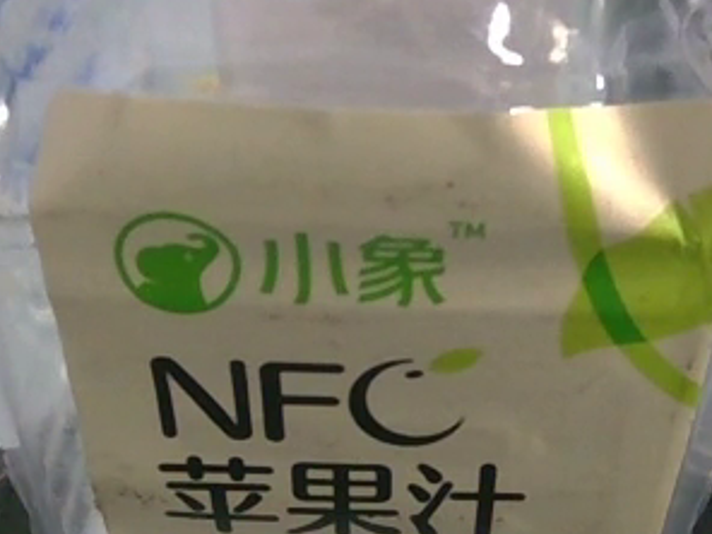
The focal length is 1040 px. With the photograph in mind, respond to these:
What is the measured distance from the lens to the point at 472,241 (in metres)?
0.075

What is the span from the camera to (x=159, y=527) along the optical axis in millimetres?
94

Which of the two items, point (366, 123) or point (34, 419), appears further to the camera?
point (34, 419)

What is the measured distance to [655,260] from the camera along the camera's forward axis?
76 millimetres

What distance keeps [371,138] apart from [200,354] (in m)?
0.023

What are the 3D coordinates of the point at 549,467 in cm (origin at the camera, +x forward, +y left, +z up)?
(8.8, -1.7, -1.7)

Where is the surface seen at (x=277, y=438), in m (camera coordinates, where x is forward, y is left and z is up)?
(0.086, 0.007, -0.014)

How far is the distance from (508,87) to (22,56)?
34mm

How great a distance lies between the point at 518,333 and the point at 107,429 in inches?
1.39

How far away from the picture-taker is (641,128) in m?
0.072

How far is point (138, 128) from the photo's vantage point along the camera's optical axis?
7.2 cm

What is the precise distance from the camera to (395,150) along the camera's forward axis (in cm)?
7.2

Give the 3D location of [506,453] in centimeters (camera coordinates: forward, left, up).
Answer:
(8.7, -1.3, -1.6)

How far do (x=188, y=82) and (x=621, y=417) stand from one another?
0.142ft

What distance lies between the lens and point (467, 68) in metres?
0.071

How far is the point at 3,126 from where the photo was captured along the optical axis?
76 millimetres

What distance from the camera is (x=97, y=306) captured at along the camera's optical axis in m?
0.080

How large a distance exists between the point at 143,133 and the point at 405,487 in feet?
0.126

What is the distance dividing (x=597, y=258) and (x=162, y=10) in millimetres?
35
